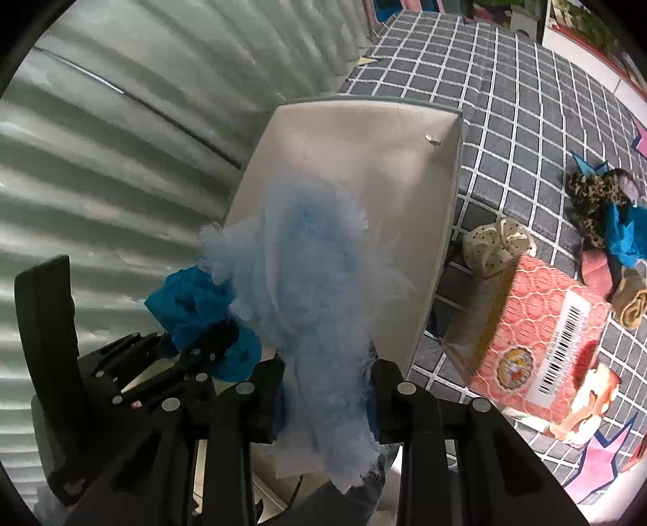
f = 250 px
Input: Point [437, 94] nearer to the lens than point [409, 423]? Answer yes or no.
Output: no
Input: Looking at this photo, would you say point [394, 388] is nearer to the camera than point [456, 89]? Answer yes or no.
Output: yes
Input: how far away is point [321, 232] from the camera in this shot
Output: approximately 10.2 centimetres
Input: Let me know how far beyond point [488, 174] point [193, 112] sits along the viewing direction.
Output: approximately 29.1 centimetres
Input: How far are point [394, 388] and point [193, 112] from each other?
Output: approximately 80.3 centimetres
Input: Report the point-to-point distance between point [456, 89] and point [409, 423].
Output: approximately 41.6 centimetres
